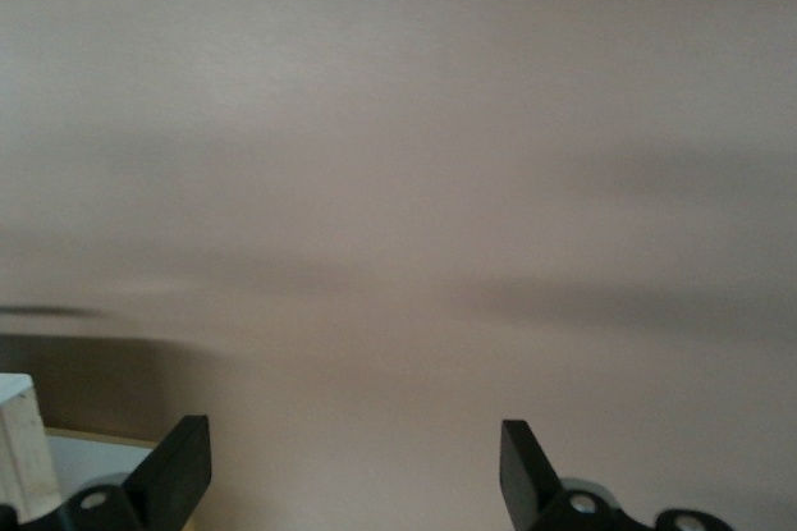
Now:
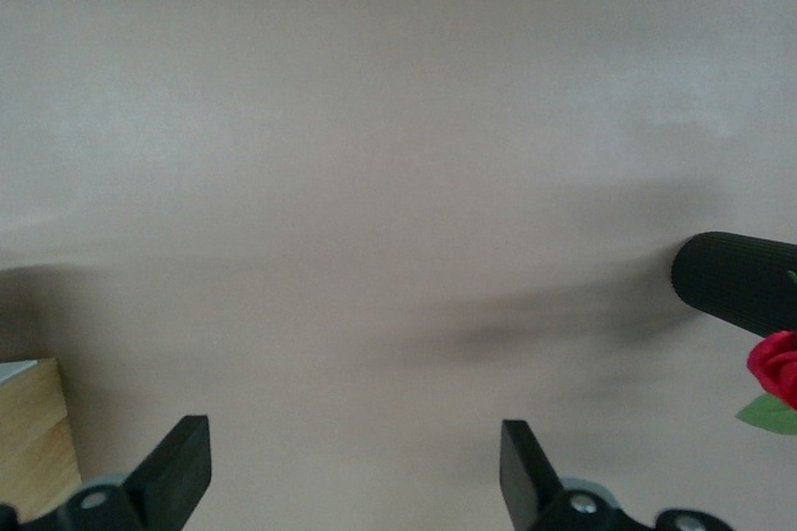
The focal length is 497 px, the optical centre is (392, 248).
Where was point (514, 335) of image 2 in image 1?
out of view
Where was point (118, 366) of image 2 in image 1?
[251, 469]
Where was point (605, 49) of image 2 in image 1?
out of view
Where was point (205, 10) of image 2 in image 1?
[413, 6]
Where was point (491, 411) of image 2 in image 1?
out of view
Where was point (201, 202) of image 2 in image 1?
[375, 296]
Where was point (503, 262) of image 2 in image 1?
out of view
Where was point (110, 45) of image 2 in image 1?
[265, 56]
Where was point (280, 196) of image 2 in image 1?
[494, 303]
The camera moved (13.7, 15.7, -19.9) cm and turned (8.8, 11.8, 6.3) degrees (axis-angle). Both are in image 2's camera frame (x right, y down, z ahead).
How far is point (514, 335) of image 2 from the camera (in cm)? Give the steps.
Match in image 1: out of view, so can't triangulate
Estimated depth ~ 60.6 cm
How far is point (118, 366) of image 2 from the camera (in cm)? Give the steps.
Match in image 1: (251, 469)
Lens distortion: small
With the camera's turn undone = (251, 469) rotated by (-8.8, -11.8, -6.3) degrees = (147, 616)
Shift in y = 616 - 366 = 250 px
Pixels from centre = 616 - 248 = 368 px
Depth = (focal length * move down - pixels from centre * move ahead) / shift = (497 * 15.7 - 368 * (-19.9)) / 250 = (7802.9 - (-7323.2)) / 250 = 15126.1 / 250 = 60.5 cm
